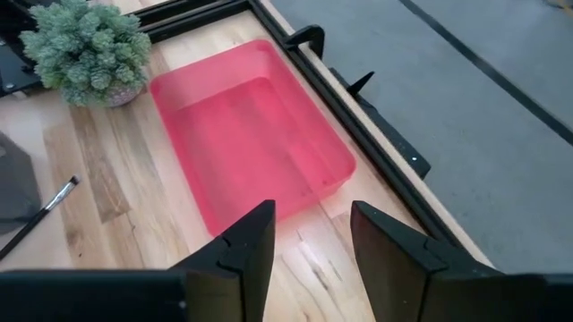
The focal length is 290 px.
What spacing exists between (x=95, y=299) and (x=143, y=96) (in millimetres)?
502

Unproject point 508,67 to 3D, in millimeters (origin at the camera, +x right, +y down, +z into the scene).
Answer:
(1290, -557, 1688)

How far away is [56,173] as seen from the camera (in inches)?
16.08

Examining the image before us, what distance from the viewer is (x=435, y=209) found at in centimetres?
37.6

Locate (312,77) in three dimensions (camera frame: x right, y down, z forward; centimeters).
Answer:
(4.0, -13.8, 47.1)

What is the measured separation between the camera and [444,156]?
4.597ft

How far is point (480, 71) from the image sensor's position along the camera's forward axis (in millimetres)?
1675

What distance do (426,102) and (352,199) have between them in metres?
1.39

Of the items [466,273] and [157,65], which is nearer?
[466,273]

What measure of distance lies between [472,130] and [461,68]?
438 mm

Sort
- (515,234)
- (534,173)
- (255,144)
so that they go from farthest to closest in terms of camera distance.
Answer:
(534,173) → (515,234) → (255,144)

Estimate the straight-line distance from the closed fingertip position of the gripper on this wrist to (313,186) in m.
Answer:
0.30

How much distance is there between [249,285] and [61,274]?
39 mm

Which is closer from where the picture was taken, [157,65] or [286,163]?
[286,163]

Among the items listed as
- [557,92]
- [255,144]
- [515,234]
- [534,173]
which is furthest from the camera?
[557,92]

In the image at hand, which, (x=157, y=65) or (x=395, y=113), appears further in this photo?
(x=395, y=113)

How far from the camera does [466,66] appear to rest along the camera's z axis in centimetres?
168.8

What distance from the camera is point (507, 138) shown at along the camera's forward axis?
1.46 meters

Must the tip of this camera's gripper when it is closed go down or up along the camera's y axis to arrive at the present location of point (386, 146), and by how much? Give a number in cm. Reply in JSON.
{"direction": "up", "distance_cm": 4.2}

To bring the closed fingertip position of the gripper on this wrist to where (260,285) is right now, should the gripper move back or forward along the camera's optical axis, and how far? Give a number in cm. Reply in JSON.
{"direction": "back", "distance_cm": 3.1}

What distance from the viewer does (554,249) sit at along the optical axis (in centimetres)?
120.5

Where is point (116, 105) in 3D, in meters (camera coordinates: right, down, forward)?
(-0.267, -0.089, 0.452)

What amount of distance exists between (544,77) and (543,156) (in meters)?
0.57

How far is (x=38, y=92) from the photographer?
47.5 centimetres

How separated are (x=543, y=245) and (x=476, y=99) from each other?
2.561 feet

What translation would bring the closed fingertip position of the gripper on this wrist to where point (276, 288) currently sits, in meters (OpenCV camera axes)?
(-0.024, 0.131, 0.235)

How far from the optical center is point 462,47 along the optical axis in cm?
176.1
